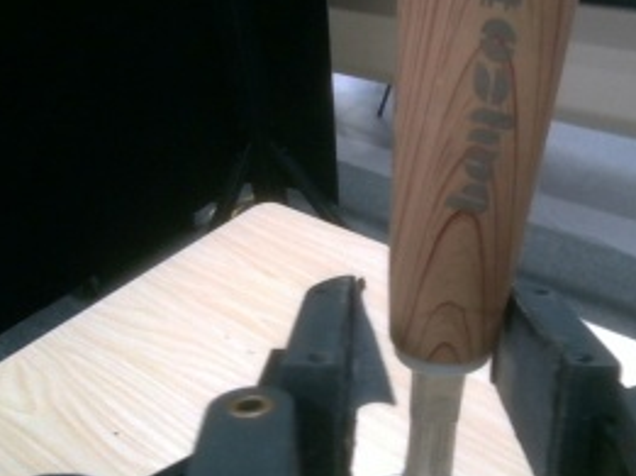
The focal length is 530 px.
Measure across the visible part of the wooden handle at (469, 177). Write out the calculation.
Actual span ≈ 2.2 cm
Edges: (392, 175), (534, 179)
Span in pixels = √((534 − 392)² + (179 − 175)²) = 142 px
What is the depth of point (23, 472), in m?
0.40
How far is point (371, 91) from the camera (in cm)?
264.4
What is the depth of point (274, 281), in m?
0.56
